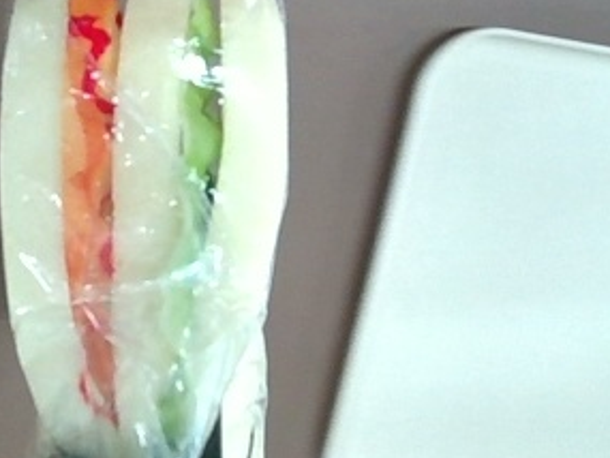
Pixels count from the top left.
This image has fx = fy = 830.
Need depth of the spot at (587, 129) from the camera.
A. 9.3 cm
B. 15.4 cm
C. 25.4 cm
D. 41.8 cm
D. 41.8 cm
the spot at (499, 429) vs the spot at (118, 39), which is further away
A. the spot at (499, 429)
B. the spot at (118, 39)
A. the spot at (499, 429)
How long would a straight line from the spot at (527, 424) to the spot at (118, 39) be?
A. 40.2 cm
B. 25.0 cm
A. 40.2 cm
